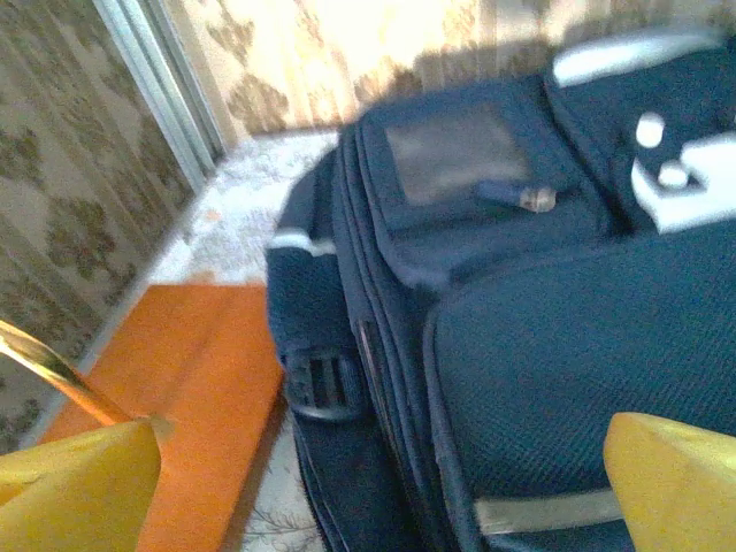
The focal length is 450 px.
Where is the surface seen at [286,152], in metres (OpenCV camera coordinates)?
(-0.084, -0.123, 0.441)

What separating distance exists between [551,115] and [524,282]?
6.08 inches

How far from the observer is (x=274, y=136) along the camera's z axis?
1.556 feet

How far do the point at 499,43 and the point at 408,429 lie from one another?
371mm

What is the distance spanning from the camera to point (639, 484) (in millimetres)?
82

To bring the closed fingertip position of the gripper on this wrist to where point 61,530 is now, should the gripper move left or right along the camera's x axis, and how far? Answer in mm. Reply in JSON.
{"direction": "left", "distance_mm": 50}

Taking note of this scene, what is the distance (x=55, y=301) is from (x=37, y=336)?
2.9 cm

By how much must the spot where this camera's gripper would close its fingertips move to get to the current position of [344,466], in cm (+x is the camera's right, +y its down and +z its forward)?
(-1.3, 4.1, 8.3)

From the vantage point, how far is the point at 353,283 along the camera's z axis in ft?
0.76

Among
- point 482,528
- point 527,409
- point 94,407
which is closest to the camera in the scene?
point 482,528

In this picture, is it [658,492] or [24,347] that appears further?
[24,347]

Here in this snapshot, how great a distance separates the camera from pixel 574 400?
15.9 cm

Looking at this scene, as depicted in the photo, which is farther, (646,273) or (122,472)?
(646,273)

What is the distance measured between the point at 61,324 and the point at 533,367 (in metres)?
0.35

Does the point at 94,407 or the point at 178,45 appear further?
the point at 178,45

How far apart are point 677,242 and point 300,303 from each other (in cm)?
17.9

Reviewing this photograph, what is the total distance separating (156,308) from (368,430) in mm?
168

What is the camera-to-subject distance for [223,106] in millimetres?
485

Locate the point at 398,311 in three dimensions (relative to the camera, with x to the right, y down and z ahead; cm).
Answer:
(1.3, 1.6, 21.3)

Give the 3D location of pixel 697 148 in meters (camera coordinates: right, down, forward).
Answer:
(0.180, -0.071, 0.244)

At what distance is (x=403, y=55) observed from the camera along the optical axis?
1.392 ft

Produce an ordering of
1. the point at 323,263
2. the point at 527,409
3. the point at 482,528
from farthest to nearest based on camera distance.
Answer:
the point at 323,263 > the point at 527,409 > the point at 482,528

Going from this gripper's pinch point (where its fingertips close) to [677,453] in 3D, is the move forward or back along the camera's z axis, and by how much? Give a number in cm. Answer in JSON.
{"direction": "back", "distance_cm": 2.1}

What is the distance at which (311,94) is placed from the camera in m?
0.46

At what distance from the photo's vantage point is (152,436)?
0.09 m

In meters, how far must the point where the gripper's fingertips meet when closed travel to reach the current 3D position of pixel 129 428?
0.05

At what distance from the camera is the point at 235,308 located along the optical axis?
27.1cm
